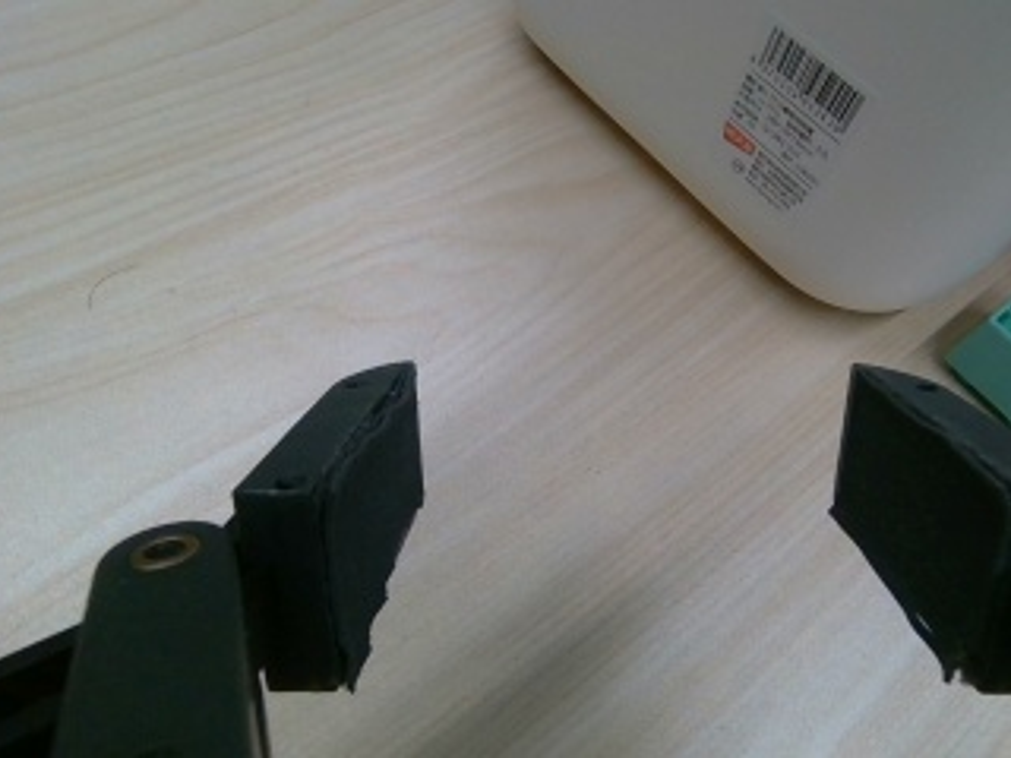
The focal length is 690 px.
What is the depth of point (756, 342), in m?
0.178
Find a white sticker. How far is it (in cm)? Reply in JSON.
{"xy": [800, 102], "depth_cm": 14.1}
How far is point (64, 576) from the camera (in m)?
0.129
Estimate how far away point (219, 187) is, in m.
0.179
